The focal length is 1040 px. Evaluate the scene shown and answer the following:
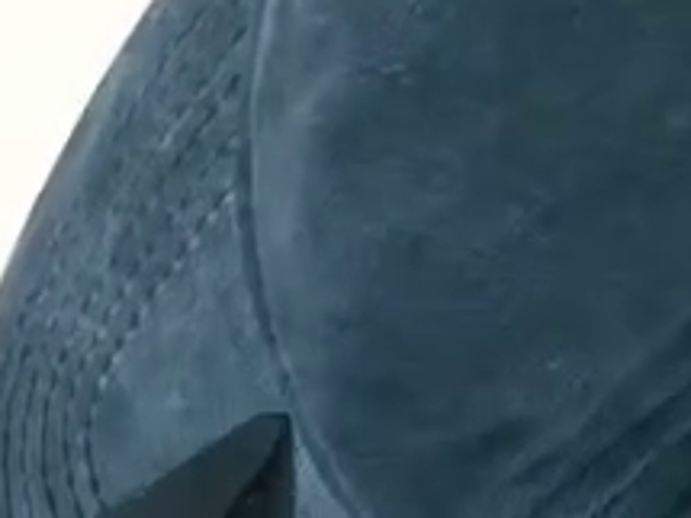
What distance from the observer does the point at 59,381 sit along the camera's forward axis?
13.0cm

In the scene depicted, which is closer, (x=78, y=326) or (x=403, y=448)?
(x=403, y=448)

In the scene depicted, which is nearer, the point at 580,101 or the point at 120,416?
the point at 580,101

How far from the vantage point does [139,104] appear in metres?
0.116

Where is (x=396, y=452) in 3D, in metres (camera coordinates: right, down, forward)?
(0.005, 0.019, 0.105)

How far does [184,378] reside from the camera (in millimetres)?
121

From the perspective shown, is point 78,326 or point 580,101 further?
point 78,326

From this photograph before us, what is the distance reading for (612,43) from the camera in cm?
9.1

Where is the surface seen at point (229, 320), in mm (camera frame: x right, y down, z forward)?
(-12, 7, 115)

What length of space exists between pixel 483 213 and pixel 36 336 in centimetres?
6.2

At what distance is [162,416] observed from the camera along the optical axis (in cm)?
12.4

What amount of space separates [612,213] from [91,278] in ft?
0.201

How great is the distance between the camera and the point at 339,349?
0.340 feet

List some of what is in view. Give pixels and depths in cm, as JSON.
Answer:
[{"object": "stitched brim", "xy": [114, 349], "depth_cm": 12.4}]

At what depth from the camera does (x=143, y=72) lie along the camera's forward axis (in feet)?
0.381

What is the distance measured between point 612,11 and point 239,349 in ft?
0.174

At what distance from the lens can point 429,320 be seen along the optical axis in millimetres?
101

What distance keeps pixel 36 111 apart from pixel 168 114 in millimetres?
61
